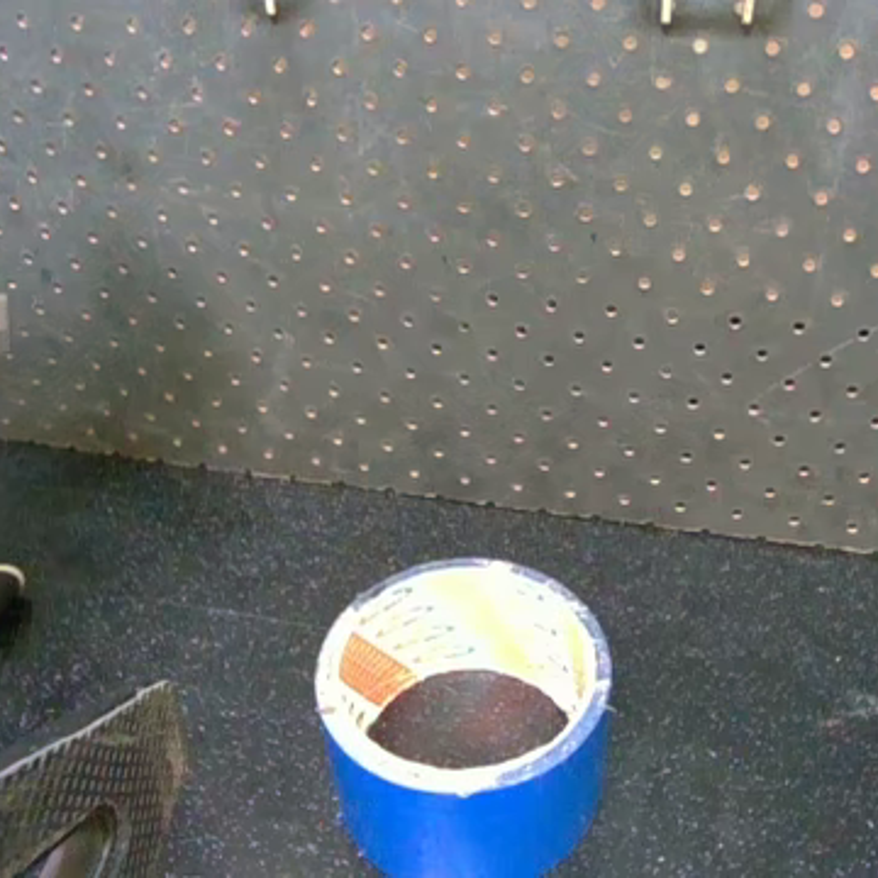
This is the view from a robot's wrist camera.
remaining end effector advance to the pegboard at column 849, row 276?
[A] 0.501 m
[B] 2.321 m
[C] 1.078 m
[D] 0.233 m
[D] 0.233 m
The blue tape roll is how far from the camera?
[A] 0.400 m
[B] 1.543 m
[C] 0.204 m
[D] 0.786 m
[C] 0.204 m
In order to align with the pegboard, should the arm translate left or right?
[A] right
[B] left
[A] right
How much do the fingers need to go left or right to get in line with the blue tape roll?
Left by 0.018 m.
